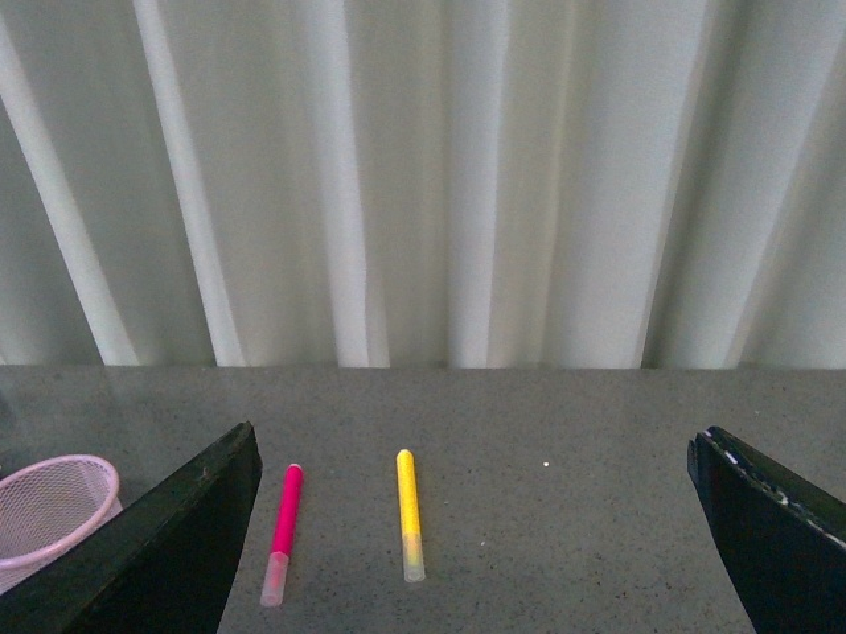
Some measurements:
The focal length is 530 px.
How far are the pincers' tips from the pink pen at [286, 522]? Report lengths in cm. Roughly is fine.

38 cm

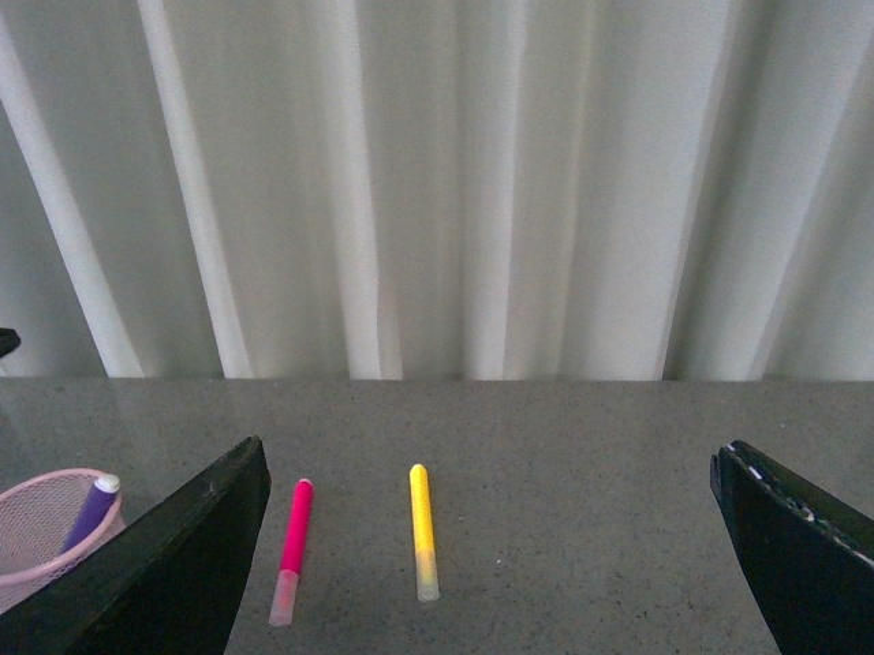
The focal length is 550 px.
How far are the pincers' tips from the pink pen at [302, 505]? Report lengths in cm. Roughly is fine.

40 cm

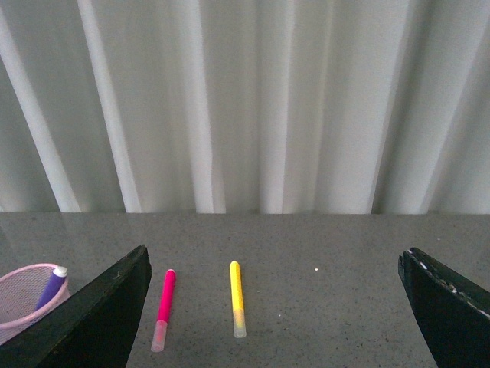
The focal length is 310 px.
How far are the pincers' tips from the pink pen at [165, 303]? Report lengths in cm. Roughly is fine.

38 cm

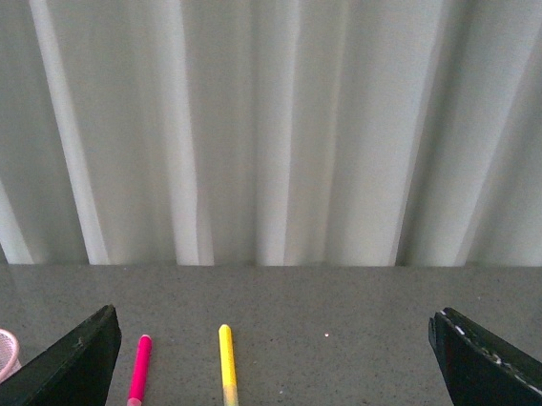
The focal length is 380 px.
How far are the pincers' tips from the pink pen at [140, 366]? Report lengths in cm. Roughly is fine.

39 cm

